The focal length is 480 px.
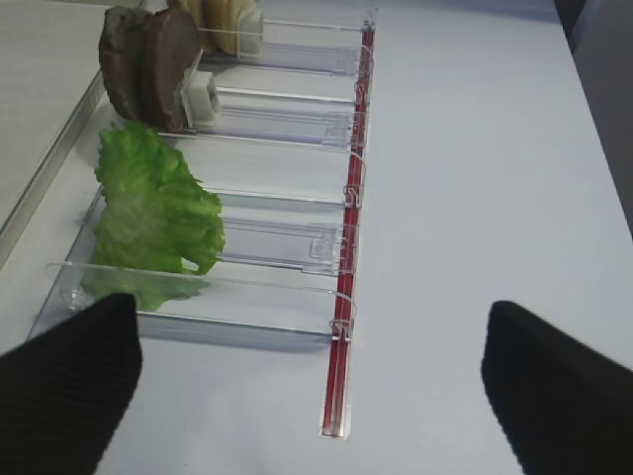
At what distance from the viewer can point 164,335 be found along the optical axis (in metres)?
0.32

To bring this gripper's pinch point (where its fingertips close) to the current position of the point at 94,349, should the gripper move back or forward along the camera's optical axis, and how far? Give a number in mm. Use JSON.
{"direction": "back", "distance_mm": 26}

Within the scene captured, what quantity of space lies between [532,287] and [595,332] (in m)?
0.05

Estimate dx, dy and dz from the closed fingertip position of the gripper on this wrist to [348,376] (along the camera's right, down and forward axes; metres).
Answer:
(0.019, 0.074, 0.188)

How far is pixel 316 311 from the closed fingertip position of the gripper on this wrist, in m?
0.21

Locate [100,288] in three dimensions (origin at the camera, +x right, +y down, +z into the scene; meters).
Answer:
(-0.143, 0.043, 0.318)

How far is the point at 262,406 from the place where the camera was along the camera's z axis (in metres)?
0.30

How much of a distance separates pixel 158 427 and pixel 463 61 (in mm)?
446

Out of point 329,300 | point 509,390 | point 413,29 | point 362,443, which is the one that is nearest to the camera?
point 509,390

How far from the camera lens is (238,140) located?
1.429 feet

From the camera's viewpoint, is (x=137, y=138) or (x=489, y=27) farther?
(x=489, y=27)

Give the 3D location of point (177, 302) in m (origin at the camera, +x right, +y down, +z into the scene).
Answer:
(-0.098, 0.055, 0.333)

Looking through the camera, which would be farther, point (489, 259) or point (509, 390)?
point (489, 259)

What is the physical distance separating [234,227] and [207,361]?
0.353 feet

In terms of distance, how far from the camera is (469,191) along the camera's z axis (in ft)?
1.33

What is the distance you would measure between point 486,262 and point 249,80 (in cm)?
29.0

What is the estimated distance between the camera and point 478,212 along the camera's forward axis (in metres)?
0.39

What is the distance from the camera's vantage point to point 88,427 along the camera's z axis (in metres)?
0.10

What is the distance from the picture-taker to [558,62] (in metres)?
0.52

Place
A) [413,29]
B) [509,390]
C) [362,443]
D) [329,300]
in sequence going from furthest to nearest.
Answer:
[413,29]
[329,300]
[362,443]
[509,390]

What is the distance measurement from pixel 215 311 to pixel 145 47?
201 millimetres

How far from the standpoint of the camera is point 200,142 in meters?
0.43

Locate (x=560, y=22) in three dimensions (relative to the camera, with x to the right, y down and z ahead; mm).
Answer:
(283, -236, 573)

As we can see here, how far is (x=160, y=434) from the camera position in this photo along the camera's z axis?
28.7 centimetres

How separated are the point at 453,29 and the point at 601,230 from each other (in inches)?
11.46

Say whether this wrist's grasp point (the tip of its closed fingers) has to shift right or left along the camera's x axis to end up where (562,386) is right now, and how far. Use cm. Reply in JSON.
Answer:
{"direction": "right", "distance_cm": 4.5}

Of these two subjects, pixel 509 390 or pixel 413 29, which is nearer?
pixel 509 390
